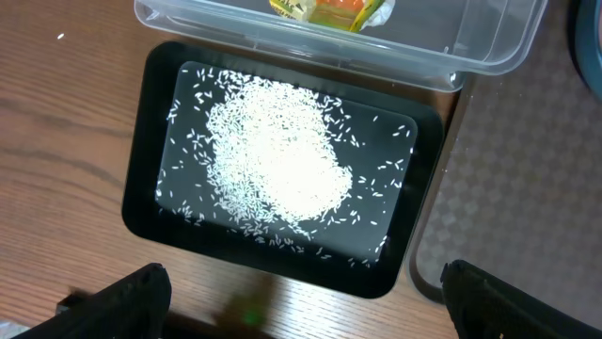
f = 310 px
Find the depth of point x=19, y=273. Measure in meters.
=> 0.356 m.
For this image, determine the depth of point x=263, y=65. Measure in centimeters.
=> 29.7 cm.
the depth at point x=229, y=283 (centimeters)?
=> 33.9 cm.
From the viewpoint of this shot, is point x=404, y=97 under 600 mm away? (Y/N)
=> Y.
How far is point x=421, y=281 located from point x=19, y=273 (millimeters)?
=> 461 mm.
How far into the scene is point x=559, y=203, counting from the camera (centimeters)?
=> 30.2 cm.
